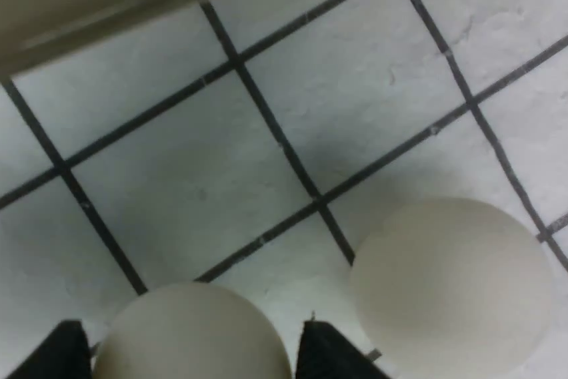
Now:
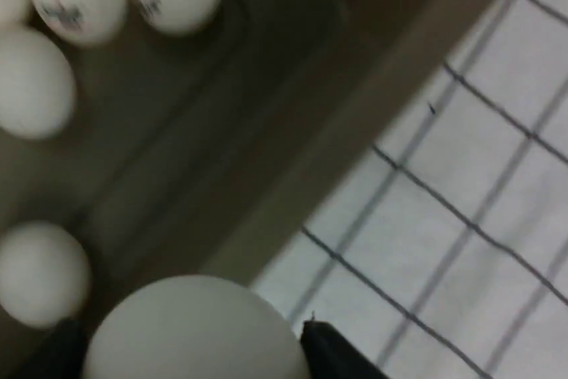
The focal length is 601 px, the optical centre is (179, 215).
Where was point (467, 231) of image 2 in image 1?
out of view
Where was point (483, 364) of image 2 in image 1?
out of view
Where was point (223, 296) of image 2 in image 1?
moved
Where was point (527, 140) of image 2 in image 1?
out of view
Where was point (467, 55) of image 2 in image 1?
out of view
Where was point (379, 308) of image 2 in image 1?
out of view
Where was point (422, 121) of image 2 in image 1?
out of view
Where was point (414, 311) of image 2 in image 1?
out of view
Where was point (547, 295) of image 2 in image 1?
out of view
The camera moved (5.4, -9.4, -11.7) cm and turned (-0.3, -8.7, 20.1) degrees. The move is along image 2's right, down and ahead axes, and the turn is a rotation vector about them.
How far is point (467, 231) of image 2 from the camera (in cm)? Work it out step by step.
Match in image 1: out of view, so can't triangulate
Depth ~ 26.1 cm
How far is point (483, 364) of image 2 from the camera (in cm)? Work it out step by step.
Match in image 1: out of view, so can't triangulate
Depth ~ 26.0 cm
